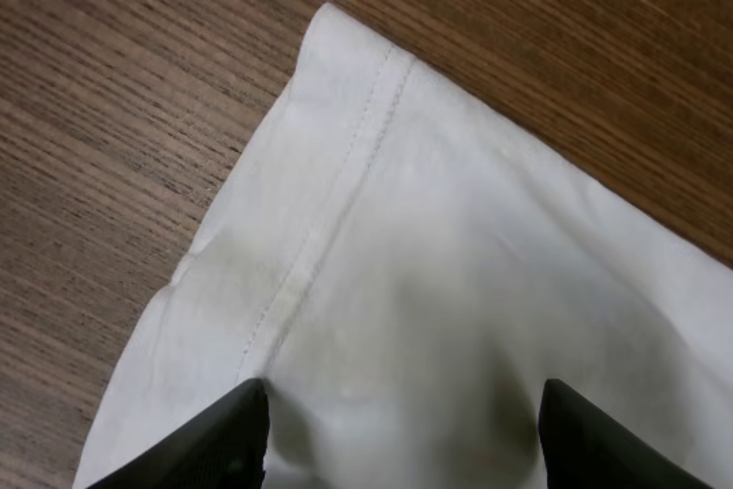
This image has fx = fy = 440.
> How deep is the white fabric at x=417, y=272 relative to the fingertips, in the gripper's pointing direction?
Around 1.0 inches
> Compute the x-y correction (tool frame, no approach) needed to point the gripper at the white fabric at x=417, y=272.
0.1 inches right and 0.7 inches up
